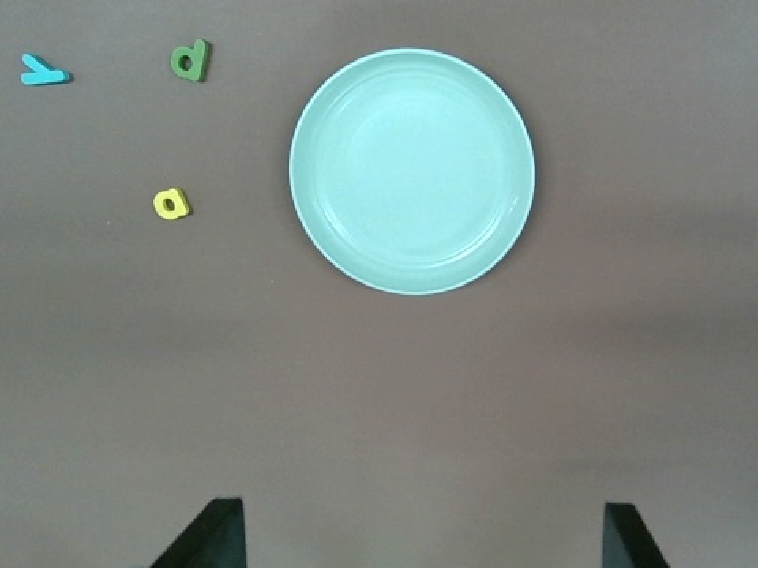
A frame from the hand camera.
### Horizontally speaking, is the green plate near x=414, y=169 right of the tool tip? True or false?
false

### Tool tip moves 20 in along its heading. Still short of the green plate afterwards? True or false?
false

